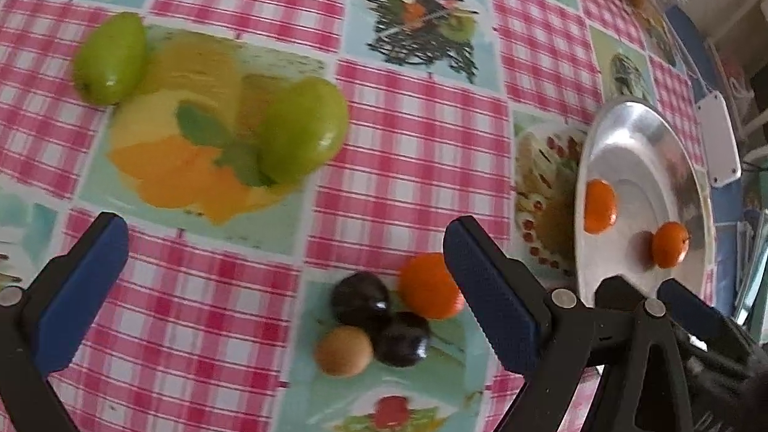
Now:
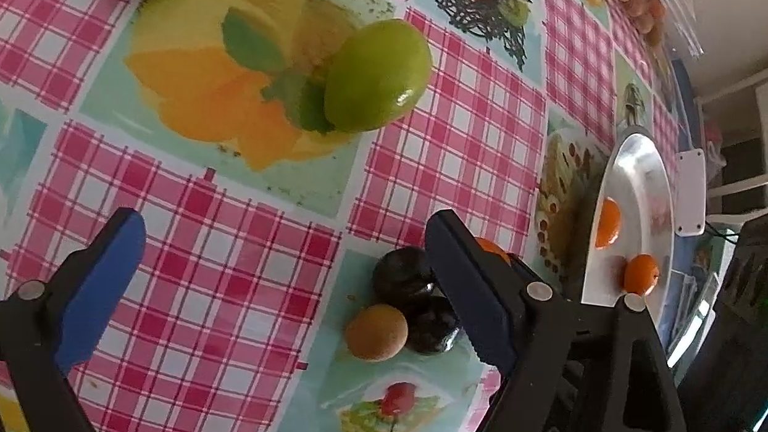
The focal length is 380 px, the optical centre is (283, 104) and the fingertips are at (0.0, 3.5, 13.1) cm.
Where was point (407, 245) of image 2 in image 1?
[366, 269]
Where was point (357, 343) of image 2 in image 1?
[322, 359]
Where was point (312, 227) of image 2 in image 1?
[272, 265]
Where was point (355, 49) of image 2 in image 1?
[273, 113]
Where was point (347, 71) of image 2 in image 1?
[272, 132]
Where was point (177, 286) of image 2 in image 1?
[167, 322]
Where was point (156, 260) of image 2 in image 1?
[147, 303]
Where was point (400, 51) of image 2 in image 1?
[310, 105]
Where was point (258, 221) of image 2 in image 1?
[225, 265]
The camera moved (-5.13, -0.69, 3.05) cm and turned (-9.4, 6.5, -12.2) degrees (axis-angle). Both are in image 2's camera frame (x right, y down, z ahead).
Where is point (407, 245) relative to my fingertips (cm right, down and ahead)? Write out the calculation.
Same point in image 1: (366, 269)
Lens distortion: large, but it mostly cancels out here
Corrected for the turn = (366, 269) rotated by (9.4, -6.5, 12.2) degrees = (291, 206)
Disparity in x = 291 − 407 = -116 px
Pixels from centre = 291 − 283 = 8 px
Depth = (focal length × move right − pixels from centre × move ahead) / disparity = (380 × (-5.13) − 8 × 3.05) / (-116) = (-1949.4 − 24.4) / (-116) = -1973.8 / (-116) = 17.0 cm
Right of the camera ≈ 6.1 cm
Down from the camera ≈ 6.9 cm
From the fingertips = (right, down, depth) − fingertips = (6.1, 6.9, 17.0) − (0.0, 3.5, 13.1) = (6.1, 3.4, 3.9) cm
Would the fingertips close on that exact spot? no
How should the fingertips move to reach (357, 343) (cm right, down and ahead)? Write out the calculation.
Same point in image 1: (322, 359)
Lens distortion: too large to triangulate
Estimated depth ≈ 12.9 cm
Right of the camera ≈ 3.0 cm
Down from the camera ≈ 9.6 cm
From the fingertips = (right, down, depth) − fingertips = (3.0, 9.6, 12.9) − (0.0, 3.5, 13.1) = (3.0, 6.1, -0.2) cm
Would the fingertips close on that exact spot? no
